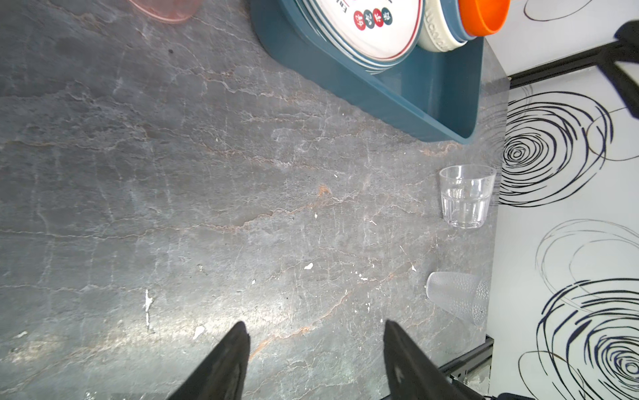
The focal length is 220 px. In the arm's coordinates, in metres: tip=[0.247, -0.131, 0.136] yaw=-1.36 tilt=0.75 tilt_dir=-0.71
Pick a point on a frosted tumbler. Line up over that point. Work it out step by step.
Frosted tumbler: at (456, 290)
Where the gripper would land: (226, 259)
Offset right in the picture ≈ 0.346 m
Offset up in the picture ≈ -0.093 m
Picture right, in the arm's axes = (cos(yaw), sin(yaw)) = (cos(-1.36), sin(-1.36)) = (0.209, -0.978)
Picture up, in the arm's axes = (-sin(yaw), cos(yaw)) = (0.978, 0.209)
Move = offset right · picture right + offset up · picture up = 0.346 · (0.209, -0.978) + (-0.093) · (0.978, 0.209) = (-0.019, -0.358) m
Goal = tip + move = (0.247, -0.131) + (-0.019, -0.358) = (0.228, -0.489) m
Distance to move = √((-0.019)² + (-0.358)²) = 0.359 m
Lined up already (within 0.02 m)? 0.359 ≥ 0.02, so no
